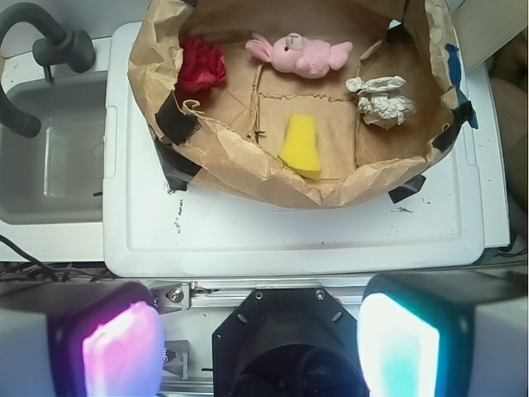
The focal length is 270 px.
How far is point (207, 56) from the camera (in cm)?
27.3
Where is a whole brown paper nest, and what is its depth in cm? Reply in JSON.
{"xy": [249, 165], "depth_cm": 17.2}
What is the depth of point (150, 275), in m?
0.291
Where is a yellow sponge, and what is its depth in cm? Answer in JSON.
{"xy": [299, 148], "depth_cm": 25.9}
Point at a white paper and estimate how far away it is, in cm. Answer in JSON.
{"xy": [380, 99], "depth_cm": 24.6}
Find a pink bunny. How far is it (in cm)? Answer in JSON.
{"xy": [302, 56], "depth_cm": 26.7}
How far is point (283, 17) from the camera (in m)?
0.286
